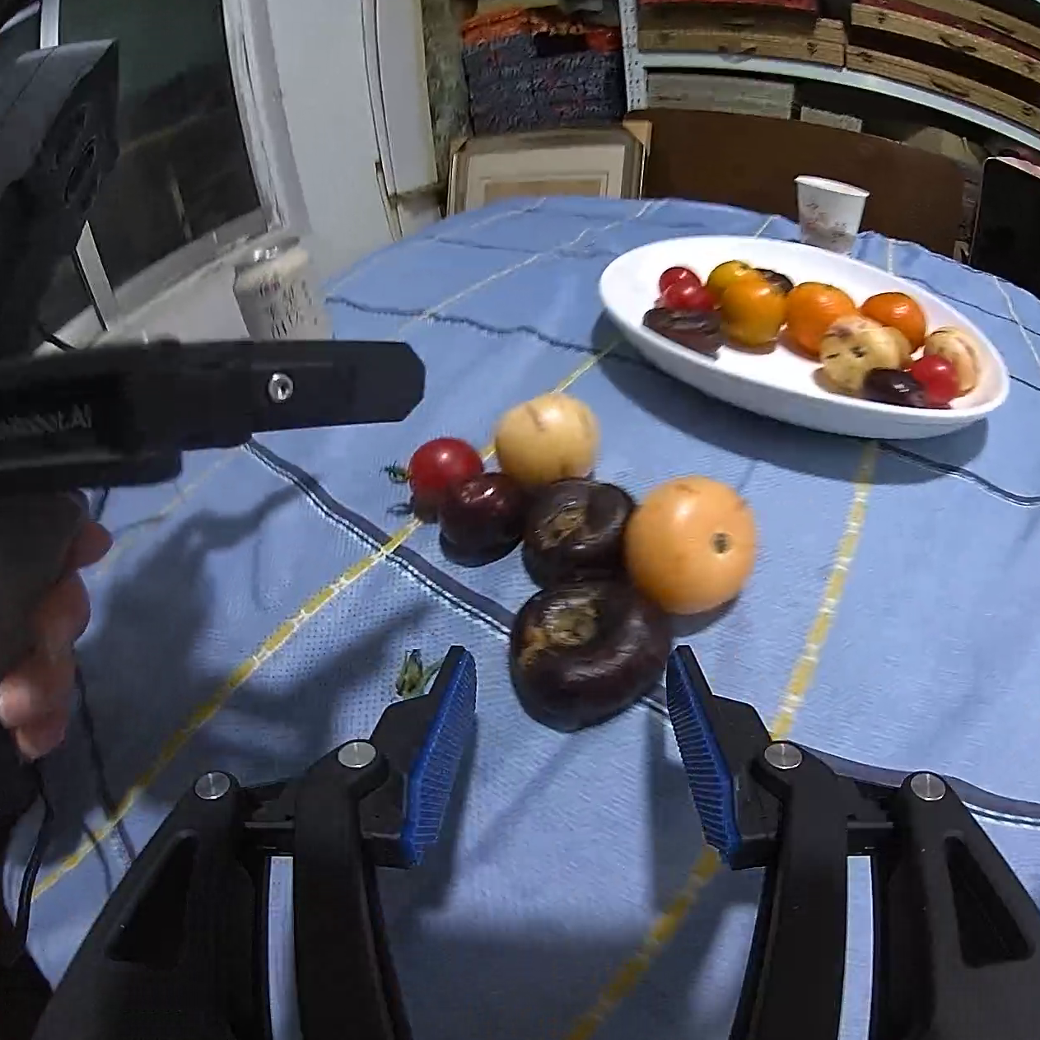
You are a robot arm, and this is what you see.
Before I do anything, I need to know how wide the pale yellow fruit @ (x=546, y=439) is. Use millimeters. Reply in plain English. Edge to edge, the pale yellow fruit @ (x=546, y=439) spans 40 millimeters.
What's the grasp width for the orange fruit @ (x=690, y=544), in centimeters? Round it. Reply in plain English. The orange fruit @ (x=690, y=544) is roughly 4 centimeters across.
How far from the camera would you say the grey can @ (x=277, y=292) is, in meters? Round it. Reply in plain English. The distance between the lens and the grey can @ (x=277, y=292) is 0.28 meters.
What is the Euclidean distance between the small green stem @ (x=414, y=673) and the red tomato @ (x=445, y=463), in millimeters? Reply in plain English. The direct distance between the small green stem @ (x=414, y=673) and the red tomato @ (x=445, y=463) works out to 79 millimeters.
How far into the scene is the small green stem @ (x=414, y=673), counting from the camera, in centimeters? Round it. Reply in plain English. The range from the camera to the small green stem @ (x=414, y=673) is 15 centimeters.
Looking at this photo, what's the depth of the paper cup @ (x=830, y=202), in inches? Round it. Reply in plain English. Along the camera's viewing axis, the paper cup @ (x=830, y=202) is 14 inches out.
